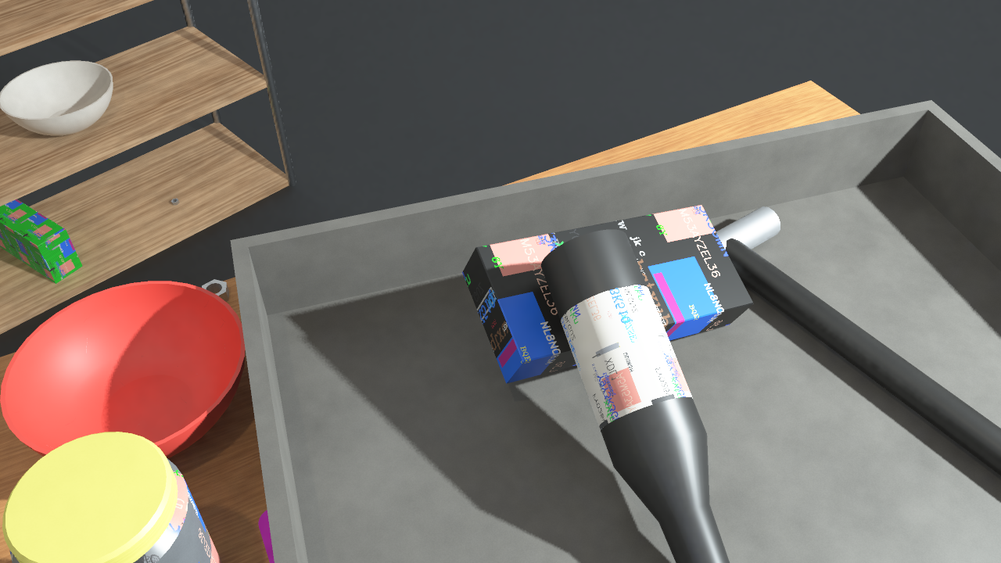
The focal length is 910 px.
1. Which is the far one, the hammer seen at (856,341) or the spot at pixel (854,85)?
the spot at pixel (854,85)
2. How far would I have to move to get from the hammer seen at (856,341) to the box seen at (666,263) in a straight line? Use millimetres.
approx. 147 millimetres
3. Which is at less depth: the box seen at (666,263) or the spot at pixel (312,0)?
the box seen at (666,263)
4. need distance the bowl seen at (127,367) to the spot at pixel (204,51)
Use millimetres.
approx. 1215 millimetres
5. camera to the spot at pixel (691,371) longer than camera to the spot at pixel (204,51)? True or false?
false
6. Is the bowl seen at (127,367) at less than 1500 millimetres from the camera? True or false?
true
